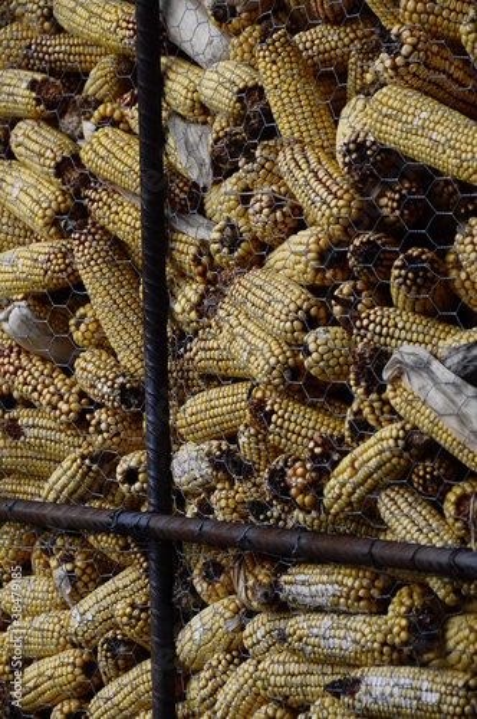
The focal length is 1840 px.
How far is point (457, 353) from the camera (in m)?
1.682
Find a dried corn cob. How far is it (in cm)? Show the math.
Pixel: (112, 295)
Endpoints: (89, 223), (141, 377)
Size in the image = sqrt((141 - 89)^2 + (377 - 223)^2) = 163 px
Physical size: about 18.0 cm
Depth = focal length * physical size / size in the image = 1840 * 18.0 / 163 = 203.2 cm
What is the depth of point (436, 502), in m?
1.740
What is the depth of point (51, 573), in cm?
212.6
